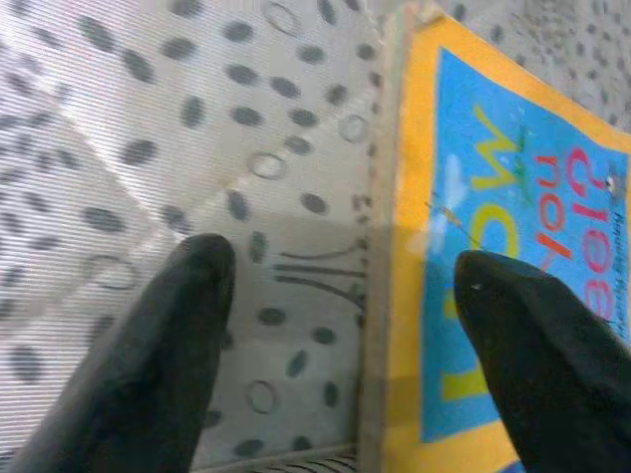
The camera is separated from the book cover located at (496, 196) by 14.3 cm.
Between pixel (237, 204) and pixel (604, 251), the more distant from the lens is pixel (604, 251).
In camera coordinates, pixel (314, 172) has a depth of 11.9 cm.
The distance from the camera to pixel (504, 322) comes out to 7.8 cm.
Along the camera's viewing axis, pixel (407, 440) is 11.4 cm out.
